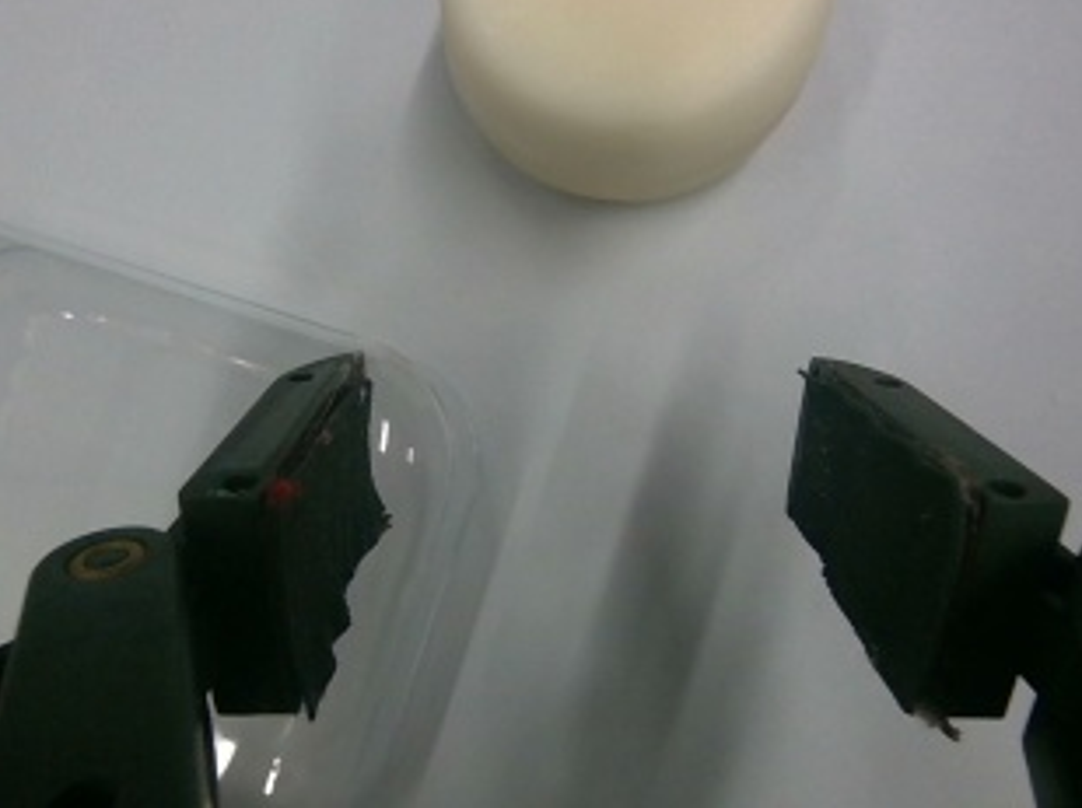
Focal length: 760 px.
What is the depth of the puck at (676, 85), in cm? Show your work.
Actual span ~ 5.6 cm
Edges: (456, 85), (800, 85)
Apparent span = 800 - 456 = 344 px
Depth = focal length * actual span / apparent span = 760 * 5.6 / 344 = 12.4 cm
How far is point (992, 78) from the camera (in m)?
0.142
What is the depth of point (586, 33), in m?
0.116
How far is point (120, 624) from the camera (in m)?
0.059
